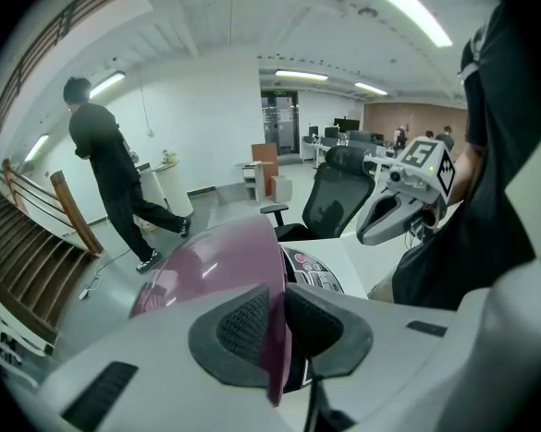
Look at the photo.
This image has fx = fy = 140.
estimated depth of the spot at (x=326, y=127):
3.19 meters
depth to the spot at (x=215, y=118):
1.93 meters
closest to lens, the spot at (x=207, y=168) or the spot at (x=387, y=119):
the spot at (x=207, y=168)
